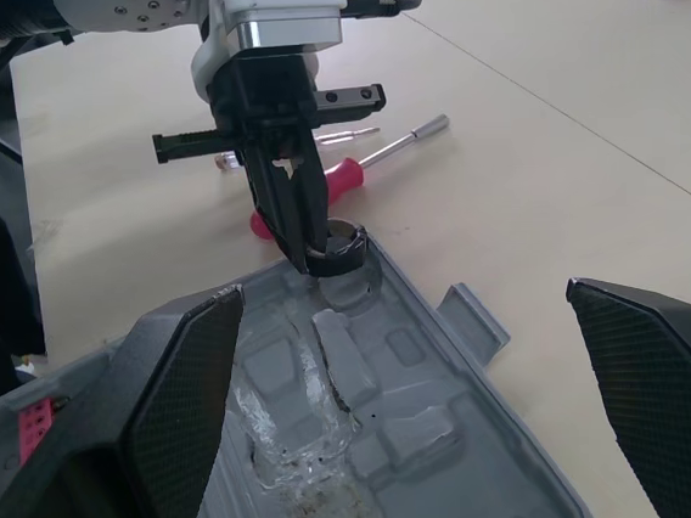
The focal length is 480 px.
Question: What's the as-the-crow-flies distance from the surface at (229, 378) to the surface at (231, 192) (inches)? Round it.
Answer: around 12 in

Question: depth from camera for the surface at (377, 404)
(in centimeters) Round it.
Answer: around 24 cm

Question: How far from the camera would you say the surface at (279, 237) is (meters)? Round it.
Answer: around 0.25 m

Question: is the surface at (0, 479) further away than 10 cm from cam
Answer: yes

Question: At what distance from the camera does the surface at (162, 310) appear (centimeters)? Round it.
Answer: around 8 cm

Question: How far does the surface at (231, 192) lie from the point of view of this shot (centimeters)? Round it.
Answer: around 38 cm

